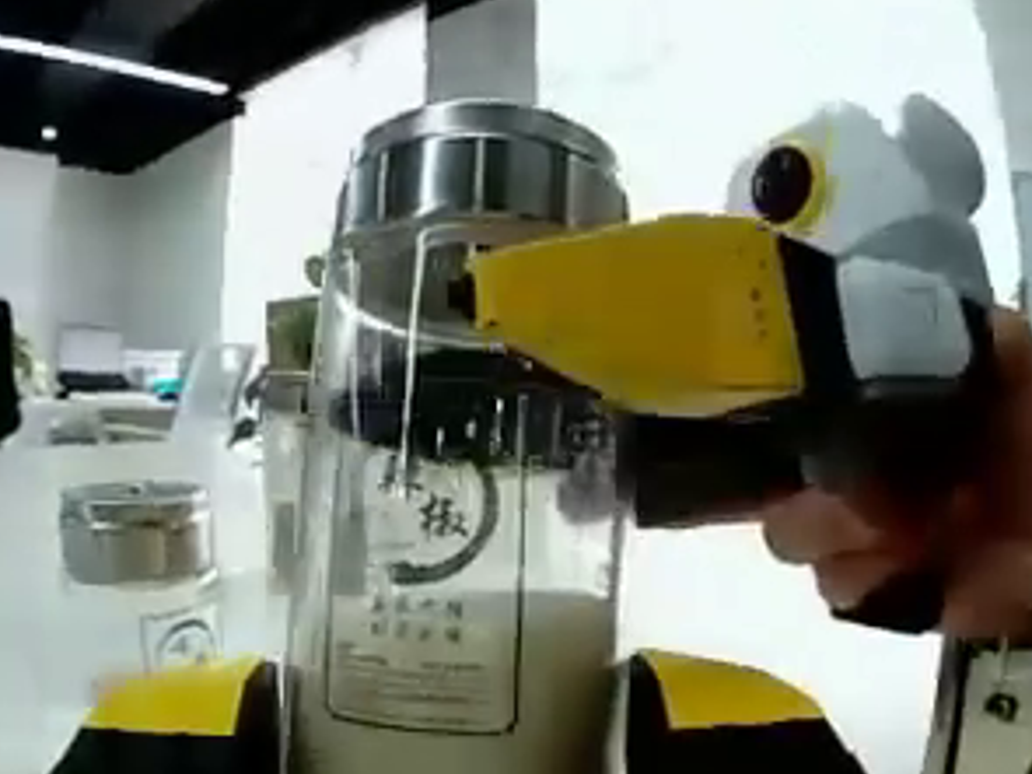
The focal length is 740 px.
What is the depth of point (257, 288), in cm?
417.3
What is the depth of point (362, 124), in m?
3.690
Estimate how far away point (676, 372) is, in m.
0.093
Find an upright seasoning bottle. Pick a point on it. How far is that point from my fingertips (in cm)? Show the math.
Where the fingertips would meet: at (443, 622), depth ≈ 12.4 cm
Upright seasoning bottle: at (460, 516), depth ≈ 9.5 cm
Forward = object depth − fingertip depth = 9.5 − 12.4 = -2.9 cm
Right of the fingertips ≈ 0.3 cm
Down from the fingertips ≈ -2.7 cm
Straight-line distance = √(forward² + right² + down²) = √((-2.9)² + 0.3² + (-2.7)²) = 4.0 cm
